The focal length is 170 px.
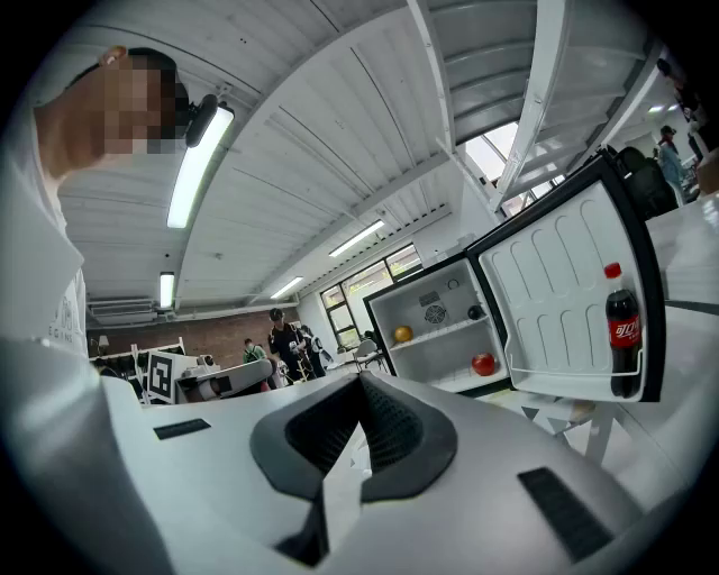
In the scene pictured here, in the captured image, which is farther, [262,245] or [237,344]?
[237,344]

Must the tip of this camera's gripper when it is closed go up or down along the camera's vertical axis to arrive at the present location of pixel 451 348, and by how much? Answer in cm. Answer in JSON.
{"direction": "down", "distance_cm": 20.2}

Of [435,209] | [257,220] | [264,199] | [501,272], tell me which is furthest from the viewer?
[435,209]

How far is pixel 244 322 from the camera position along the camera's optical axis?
4015mm

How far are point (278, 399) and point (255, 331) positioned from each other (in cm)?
512.4

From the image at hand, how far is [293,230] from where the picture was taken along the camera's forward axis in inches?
101.64

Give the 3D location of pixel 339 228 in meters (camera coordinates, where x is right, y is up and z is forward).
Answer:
(-0.348, 0.976, 2.747)

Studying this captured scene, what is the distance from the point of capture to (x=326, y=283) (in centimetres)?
438.0

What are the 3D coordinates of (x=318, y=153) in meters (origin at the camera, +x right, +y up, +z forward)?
(-0.437, 1.388, 1.471)

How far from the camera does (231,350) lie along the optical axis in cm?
349.3

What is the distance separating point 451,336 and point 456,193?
341.9cm

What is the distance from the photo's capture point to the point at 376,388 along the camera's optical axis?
0.284 feet

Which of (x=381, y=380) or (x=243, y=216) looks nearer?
(x=381, y=380)

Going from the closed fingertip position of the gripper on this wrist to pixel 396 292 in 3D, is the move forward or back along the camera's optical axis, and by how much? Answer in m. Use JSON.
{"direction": "forward", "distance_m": 0.494}

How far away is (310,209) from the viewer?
2271 mm

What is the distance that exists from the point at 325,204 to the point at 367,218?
2.977 ft

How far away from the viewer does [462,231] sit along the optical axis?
11.285ft

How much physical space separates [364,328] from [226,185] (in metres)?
3.703

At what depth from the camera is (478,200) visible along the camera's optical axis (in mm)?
3237

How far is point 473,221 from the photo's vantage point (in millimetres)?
3319

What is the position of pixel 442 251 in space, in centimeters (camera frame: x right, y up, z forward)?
(186.6, 81.8, 362.8)

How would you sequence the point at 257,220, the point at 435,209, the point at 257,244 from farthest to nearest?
the point at 435,209, the point at 257,244, the point at 257,220

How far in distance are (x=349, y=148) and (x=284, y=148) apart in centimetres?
68.7

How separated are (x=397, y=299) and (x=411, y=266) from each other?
3268mm

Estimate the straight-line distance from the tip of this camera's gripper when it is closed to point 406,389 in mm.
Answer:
40

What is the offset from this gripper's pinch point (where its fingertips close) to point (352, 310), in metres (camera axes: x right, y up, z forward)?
(-0.199, -0.534, 4.017)
